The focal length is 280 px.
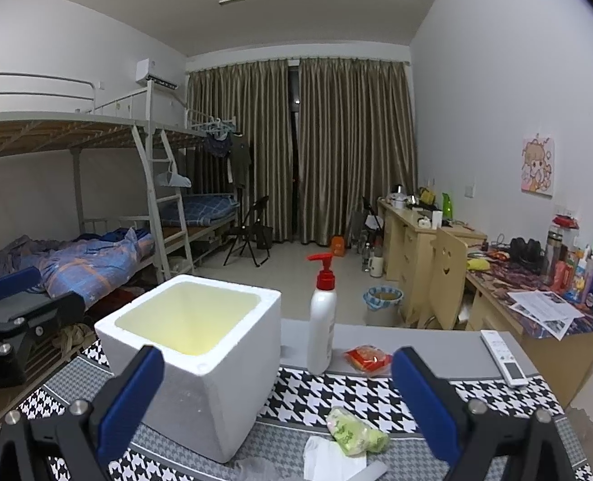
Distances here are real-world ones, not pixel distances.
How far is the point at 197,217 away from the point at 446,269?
2804 mm

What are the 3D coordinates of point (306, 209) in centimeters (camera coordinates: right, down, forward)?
(14.8, -44.1, 390.5)

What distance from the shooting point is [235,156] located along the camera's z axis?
3489 mm

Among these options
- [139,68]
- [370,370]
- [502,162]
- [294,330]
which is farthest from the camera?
[139,68]

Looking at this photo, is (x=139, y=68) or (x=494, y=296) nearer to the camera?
(x=494, y=296)

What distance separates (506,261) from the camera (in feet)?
3.41

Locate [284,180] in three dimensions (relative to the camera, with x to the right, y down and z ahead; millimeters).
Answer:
(-160, -850, 3882)

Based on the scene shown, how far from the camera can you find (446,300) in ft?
3.60

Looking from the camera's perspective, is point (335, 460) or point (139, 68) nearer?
point (335, 460)

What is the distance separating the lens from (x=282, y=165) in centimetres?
383.7

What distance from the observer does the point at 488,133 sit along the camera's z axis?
1.55 metres

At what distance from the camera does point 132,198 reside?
288.6cm

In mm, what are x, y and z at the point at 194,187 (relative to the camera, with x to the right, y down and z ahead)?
(-1561, -855, 4059)

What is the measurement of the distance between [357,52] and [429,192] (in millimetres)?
2313

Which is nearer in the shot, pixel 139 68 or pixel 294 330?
pixel 294 330

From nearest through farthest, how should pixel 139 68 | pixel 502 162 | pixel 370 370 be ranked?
pixel 370 370
pixel 502 162
pixel 139 68

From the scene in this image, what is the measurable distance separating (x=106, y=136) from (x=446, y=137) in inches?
123.44

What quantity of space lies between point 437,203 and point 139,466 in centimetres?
314.4

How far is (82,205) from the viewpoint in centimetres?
208.5

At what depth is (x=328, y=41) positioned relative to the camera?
3.29 metres

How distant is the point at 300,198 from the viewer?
12.956 ft

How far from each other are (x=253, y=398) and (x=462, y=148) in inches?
100.05

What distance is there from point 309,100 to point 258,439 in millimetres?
3944
